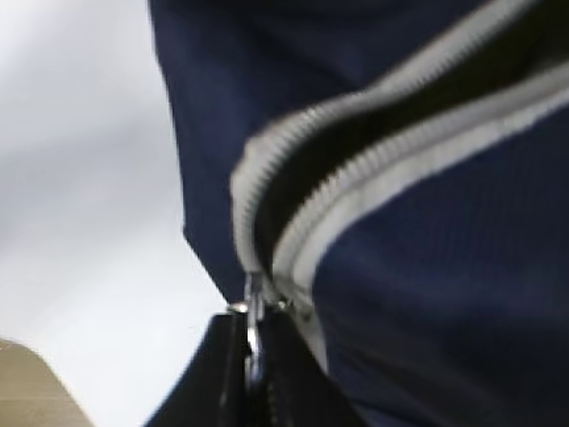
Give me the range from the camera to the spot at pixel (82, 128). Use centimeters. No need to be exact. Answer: The camera is 36 centimeters from the spot at pixel (82, 128).
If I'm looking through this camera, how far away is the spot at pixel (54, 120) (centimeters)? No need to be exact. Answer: I'd say 37 centimeters.
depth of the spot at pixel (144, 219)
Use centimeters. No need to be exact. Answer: Roughly 33 centimeters from the viewpoint.
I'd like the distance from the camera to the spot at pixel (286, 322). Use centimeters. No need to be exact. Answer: Maybe 11 centimeters.
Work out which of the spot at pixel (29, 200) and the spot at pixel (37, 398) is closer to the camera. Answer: Should be the spot at pixel (29, 200).
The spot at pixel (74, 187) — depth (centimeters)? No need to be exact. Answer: Roughly 35 centimeters.
